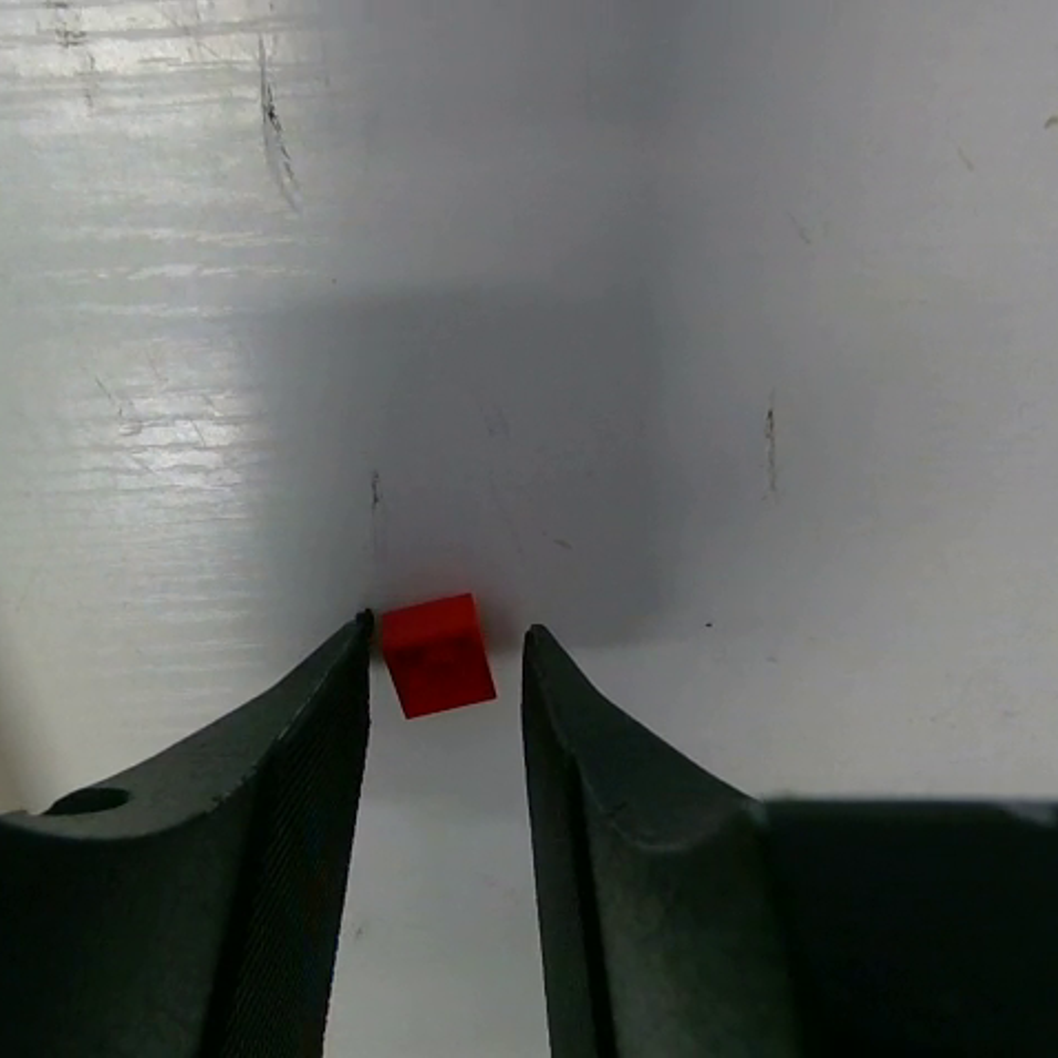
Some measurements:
true width of the small red lego (centimetres): 1.7
